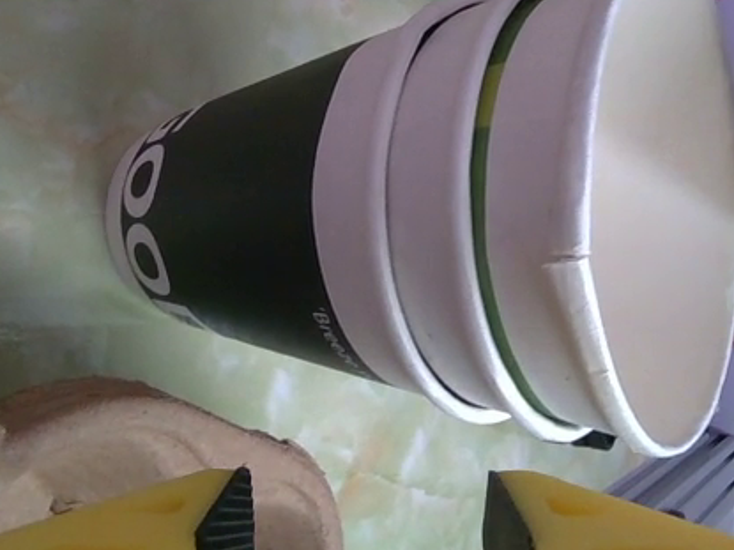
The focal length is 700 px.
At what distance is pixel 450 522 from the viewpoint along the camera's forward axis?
0.328 metres

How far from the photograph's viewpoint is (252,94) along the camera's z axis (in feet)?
0.507

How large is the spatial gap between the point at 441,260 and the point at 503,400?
25 millimetres

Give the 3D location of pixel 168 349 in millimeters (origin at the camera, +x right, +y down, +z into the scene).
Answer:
(-60, 22, 210)

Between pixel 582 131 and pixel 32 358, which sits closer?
pixel 582 131

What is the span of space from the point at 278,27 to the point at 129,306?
0.111 meters

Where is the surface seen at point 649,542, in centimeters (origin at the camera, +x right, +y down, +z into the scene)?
(2.9, 2.7, 7.1)

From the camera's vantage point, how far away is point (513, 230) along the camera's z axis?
94 mm

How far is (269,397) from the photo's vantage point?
242 millimetres

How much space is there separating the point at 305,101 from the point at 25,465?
0.270 feet

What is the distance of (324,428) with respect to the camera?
263 millimetres

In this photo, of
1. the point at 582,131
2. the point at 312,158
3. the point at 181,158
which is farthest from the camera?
the point at 181,158

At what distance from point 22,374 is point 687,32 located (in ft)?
0.556

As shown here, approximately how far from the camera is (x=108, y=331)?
0.639ft

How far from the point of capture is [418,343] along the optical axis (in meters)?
0.118

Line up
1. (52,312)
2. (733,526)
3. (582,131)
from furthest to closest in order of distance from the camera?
1. (733,526)
2. (52,312)
3. (582,131)

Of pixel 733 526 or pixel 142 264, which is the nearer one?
pixel 142 264

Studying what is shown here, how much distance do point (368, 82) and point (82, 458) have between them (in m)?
0.094

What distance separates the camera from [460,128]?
3.87 inches

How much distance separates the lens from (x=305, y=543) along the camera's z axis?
17.4 centimetres

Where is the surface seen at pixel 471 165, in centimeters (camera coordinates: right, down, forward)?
(1.5, -1.6, 9.9)

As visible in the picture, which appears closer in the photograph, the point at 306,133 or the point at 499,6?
the point at 499,6

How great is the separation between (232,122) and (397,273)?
61mm
